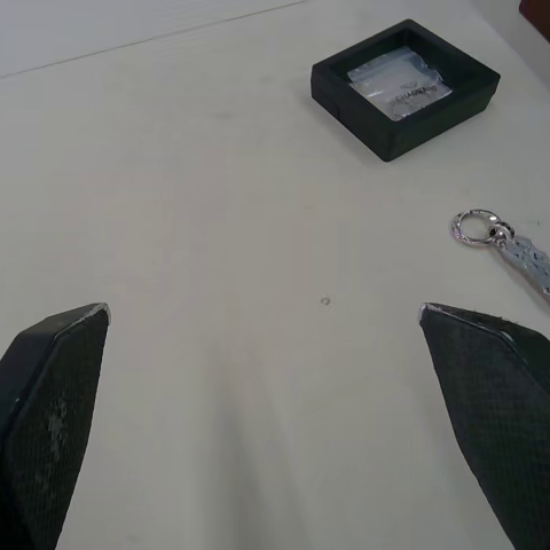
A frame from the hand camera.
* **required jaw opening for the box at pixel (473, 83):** 70mm
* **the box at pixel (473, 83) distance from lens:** 221mm
